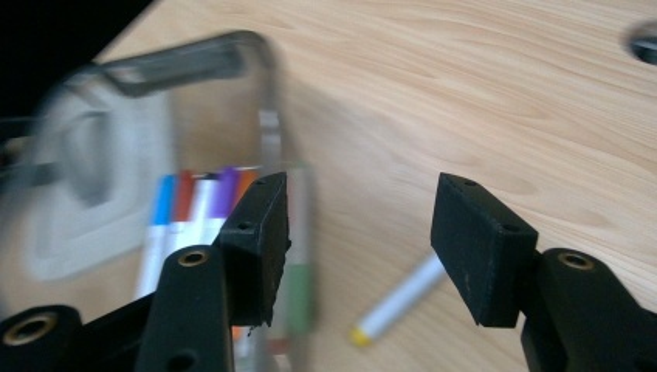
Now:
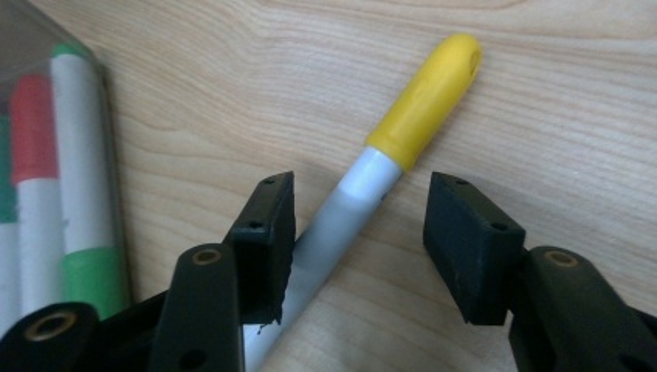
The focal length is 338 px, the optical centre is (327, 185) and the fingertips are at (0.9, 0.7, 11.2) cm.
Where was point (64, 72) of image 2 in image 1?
[297, 178]
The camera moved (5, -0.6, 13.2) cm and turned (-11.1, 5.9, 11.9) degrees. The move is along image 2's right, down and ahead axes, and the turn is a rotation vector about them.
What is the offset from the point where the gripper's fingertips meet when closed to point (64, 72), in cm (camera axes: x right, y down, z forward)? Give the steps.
In image 1: (297, 178)
Lens distortion: small
Without the rotation = (297, 178) rotated by (11.1, -5.9, -11.9) degrees = (253, 122)
Disparity in x = 253 - 64 = 189 px
Pixels from centre = 253 - 327 = -74 px
Depth = (focal length * move right - pixels from centre * move ahead) / disparity = (338 * 5 - (-74) * 13.2) / 189 = (1690 - (-976.8)) / 189 = 2666.8 / 189 = 14.1 cm
Right of the camera ~ -11.1 cm
Down from the camera ~ -4.8 cm
From the fingertips = (right, down, depth) - fingertips = (-11.1, -4.8, 14.1) - (0.9, 0.7, 11.2) = (-12.0, -5.5, 2.9) cm
Between the fingers? no
